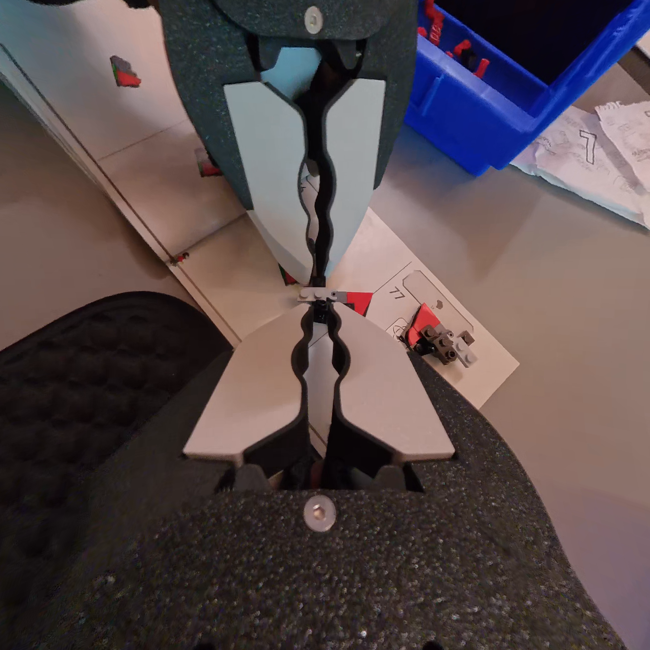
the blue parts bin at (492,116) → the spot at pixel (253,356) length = 18.9 centimeters
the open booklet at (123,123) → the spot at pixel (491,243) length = 26.0 centimeters
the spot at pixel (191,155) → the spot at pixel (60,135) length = 7.7 centimeters
